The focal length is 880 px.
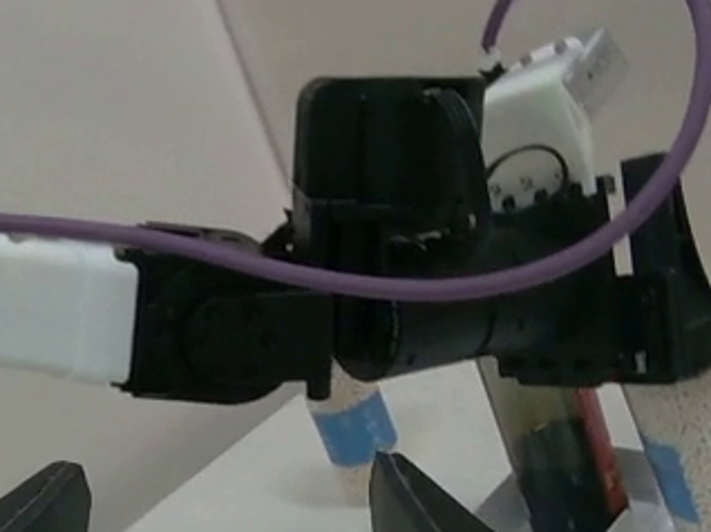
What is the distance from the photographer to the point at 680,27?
2.248ft

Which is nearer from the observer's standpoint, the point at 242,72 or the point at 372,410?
the point at 372,410

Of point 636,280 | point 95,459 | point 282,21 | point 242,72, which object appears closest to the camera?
point 636,280

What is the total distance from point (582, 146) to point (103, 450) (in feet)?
2.143

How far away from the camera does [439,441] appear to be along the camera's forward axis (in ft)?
2.531

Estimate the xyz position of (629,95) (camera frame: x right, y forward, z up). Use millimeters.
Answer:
(212, 734, 132)

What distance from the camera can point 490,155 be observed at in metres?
0.391

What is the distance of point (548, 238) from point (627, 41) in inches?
15.31

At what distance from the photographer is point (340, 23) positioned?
89.2cm

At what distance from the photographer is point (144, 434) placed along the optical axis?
91.2cm

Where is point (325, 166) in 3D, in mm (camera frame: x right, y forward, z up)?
(-12, 339, 37)

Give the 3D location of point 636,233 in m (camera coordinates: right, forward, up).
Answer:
(0.119, 0.396, 0.013)

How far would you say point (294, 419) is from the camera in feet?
2.996

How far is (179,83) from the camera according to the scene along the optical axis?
961 mm

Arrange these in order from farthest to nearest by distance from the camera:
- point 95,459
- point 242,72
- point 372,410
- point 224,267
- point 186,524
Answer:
point 242,72
point 95,459
point 186,524
point 372,410
point 224,267

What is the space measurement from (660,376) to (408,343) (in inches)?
5.04

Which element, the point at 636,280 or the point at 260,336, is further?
the point at 636,280

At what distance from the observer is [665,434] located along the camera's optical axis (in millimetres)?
474

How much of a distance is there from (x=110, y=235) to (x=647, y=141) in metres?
0.537

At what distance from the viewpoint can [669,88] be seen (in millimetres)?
711

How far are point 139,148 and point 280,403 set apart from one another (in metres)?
0.336

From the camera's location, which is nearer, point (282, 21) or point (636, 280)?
point (636, 280)

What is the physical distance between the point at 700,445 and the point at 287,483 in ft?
1.369
